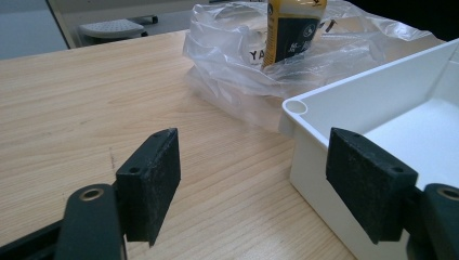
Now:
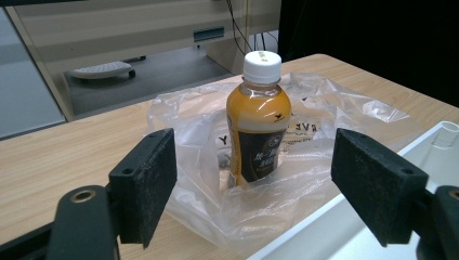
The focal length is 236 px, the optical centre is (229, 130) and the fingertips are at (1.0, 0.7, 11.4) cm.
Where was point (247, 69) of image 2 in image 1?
out of view
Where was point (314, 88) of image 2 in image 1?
[340, 12]
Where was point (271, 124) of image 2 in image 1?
[309, 7]
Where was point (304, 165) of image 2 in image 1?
[337, 44]
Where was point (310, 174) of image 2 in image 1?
[342, 52]
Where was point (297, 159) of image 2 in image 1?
[330, 39]
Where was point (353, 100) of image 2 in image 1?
[377, 23]
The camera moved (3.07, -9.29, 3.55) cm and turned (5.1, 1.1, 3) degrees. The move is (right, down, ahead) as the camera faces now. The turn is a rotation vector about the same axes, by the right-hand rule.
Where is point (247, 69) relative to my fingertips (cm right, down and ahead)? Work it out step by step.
In image 1: out of view, so can't triangulate
Depth by eye ≈ 18.4 cm
Right of the camera = (x − centre x) × depth / focal length = (247 − 229) × 18.4 / 236 = 1.4 cm
Down from the camera = (y − centre y) × depth / focal length = (69 − 130) × 18.4 / 236 = -4.8 cm
Offset = (right, down, depth) − fingertips = (1.4, -4.8, 18.4) − (1.0, 0.7, 11.4) = (0.4, -5.5, 7.0) cm
Between the fingers? no
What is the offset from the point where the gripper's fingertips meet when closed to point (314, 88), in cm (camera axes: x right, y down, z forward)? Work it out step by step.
In image 1: (340, 12)
Lens distortion: small
With the camera's turn undone = (340, 12) rotated by (-5.1, -1.1, -3) degrees = (325, 33)
Disparity in y = 33 − 88 = -55 px
Pixels from centre = 33 − 130 = -97 px
Depth = (focal length × move down − pixels from centre × move ahead) / disparity = (236 × (-9.29) − (-97) × 3.55) / (-55) = (-2192.44 − (-344.35)) / (-55) = -1848.09 / (-55) = 33.6 cm
Right of the camera = (x − centre x) × depth / focal length = (314 − 229) × 33.6 / 236 = 12.1 cm
Down from the camera = (y − centre y) × depth / focal length = (88 − 130) × 33.6 / 236 = -6.0 cm
Offset = (right, down, depth) − fingertips = (12.1, -6.0, 33.6) − (1.0, 0.7, 11.4) = (11.1, -6.7, 22.2) cm
Between the fingers? no
